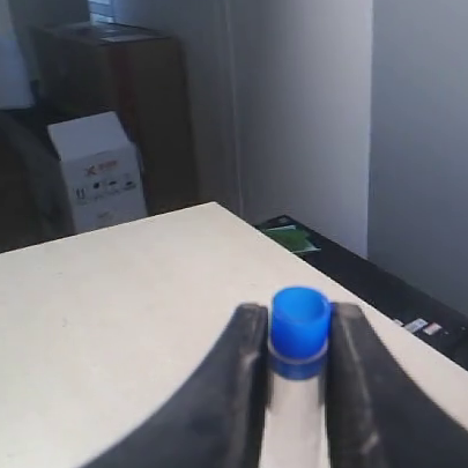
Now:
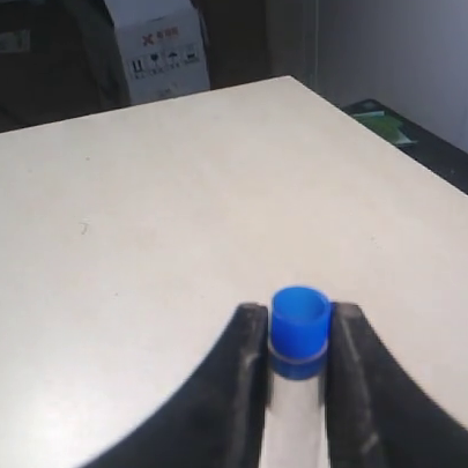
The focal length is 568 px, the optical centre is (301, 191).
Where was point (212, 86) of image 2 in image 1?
[148, 208]
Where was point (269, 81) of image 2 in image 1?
[198, 207]
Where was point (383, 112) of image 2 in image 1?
[294, 226]
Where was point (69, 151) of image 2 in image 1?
[43, 268]
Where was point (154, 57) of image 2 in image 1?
[96, 185]
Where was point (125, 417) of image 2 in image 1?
[105, 438]
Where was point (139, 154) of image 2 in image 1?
[98, 267]
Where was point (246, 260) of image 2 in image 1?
[183, 337]
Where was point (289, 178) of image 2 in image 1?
[214, 279]
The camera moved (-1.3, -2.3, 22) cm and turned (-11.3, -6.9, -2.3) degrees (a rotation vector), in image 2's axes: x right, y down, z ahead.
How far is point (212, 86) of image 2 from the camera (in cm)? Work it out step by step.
Same point in image 1: (148, 208)
Lens distortion: small
With the camera's turn undone = (148, 208) rotated by (11.3, 6.9, 2.3) degrees = (220, 91)
Shift in x = 220 − 212 = 8 px, too small to triangulate
Depth by eye ≈ 157.0 cm
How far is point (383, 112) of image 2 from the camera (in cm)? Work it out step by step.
Same point in image 1: (294, 226)
Lens distortion: small
With the camera's turn undone = (294, 226) rotated by (11.3, 6.9, 2.3) degrees = (364, 114)
Shift in x = 364 − 383 = -19 px
Pixels from centre = 364 − 301 = 63 px
Depth = (focal length × move right − pixels from centre × move ahead) ÷ shift = (568 × (-1.3) − 63 × 22) ÷ (-19) = (-738.4 − 1386) ÷ (-19) = -2124.4 ÷ (-19) = 111.8 cm
